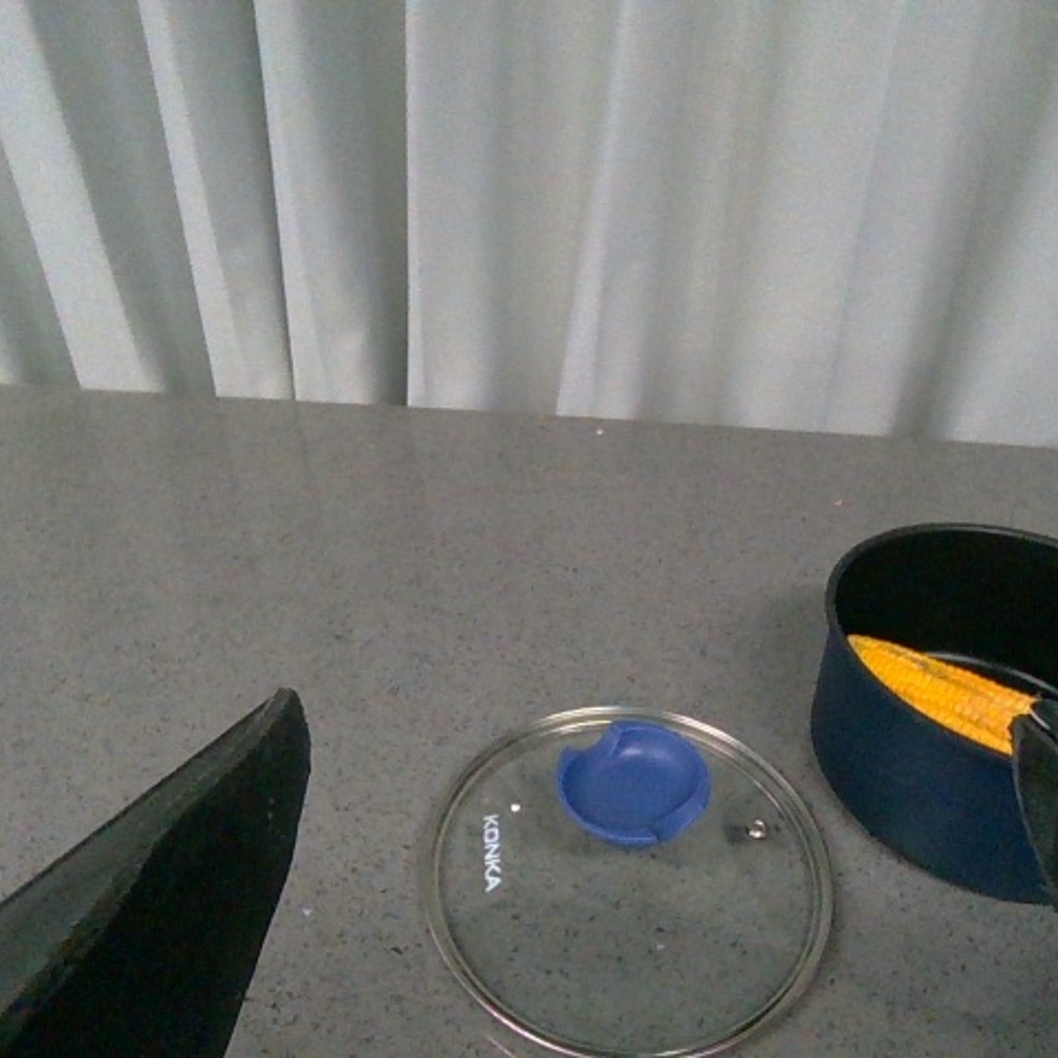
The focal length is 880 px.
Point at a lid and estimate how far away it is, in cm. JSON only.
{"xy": [629, 882], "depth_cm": 35.4}
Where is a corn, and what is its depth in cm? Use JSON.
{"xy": [953, 695], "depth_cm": 36.8}
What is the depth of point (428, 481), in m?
0.650
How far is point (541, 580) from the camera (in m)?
0.540
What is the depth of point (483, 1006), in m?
0.307
